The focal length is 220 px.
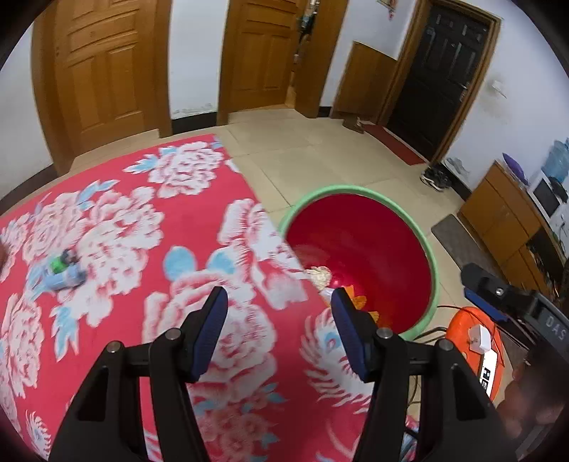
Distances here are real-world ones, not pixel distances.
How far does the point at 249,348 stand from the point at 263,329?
0.020 meters

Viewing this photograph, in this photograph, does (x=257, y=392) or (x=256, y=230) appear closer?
(x=257, y=392)

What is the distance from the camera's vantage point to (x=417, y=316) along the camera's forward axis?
0.793 ft

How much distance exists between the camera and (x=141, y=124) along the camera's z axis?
125.9 cm

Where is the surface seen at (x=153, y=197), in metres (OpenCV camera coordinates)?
(-0.160, -0.046, 0.235)

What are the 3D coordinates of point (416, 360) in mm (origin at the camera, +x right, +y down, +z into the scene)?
(51, 48, 62)

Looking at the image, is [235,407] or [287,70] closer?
[235,407]

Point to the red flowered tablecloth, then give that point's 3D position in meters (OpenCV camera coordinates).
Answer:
[142,231], at (-0.152, -0.004, 0.203)

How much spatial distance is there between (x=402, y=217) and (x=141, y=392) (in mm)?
400

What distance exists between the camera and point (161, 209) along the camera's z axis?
227 mm

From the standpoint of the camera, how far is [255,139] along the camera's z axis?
1440 millimetres

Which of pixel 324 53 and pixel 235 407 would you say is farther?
pixel 324 53

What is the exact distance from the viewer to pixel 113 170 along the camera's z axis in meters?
0.255

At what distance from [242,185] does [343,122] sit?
6.839 feet

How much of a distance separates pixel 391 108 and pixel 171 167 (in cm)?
271.5

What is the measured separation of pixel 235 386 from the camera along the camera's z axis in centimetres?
13.4

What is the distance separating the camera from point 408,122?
6.452ft

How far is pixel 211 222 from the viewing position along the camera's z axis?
0.228 m
